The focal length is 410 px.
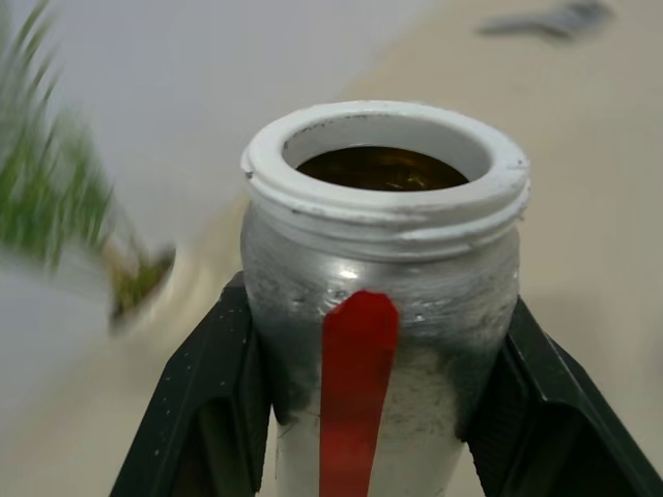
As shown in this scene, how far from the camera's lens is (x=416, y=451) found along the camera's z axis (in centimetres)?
6.8

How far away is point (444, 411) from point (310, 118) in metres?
0.052

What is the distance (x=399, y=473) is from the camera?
0.233 ft

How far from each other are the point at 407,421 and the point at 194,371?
33mm

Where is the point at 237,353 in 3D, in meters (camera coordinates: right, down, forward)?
(-0.014, 0.016, 0.062)

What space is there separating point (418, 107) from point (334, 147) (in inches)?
0.63

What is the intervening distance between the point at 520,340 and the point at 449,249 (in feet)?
0.077

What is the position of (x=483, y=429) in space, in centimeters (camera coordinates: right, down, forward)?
(2.6, 3.1, 7.0)

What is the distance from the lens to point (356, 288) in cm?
5.4

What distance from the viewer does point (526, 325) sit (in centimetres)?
6.7

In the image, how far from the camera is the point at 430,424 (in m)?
0.064

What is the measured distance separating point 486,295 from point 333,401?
2.7 centimetres

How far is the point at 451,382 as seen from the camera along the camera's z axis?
60 millimetres

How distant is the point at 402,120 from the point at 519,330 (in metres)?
0.040

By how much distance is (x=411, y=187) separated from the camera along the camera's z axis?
0.250ft

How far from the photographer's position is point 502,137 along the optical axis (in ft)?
0.214

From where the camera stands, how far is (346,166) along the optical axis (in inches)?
2.95

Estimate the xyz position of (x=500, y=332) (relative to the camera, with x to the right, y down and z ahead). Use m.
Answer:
(0.026, 0.013, 0.062)
